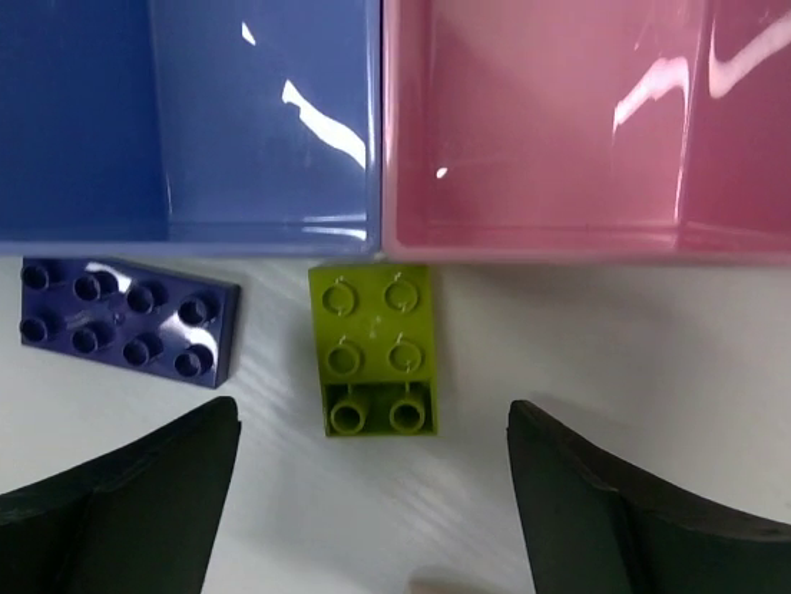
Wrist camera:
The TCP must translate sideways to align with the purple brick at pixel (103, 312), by 7.9 centimeters to the left.
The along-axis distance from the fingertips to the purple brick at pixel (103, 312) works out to 3.0 centimeters.
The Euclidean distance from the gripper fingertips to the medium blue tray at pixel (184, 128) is 9.4 centimeters.
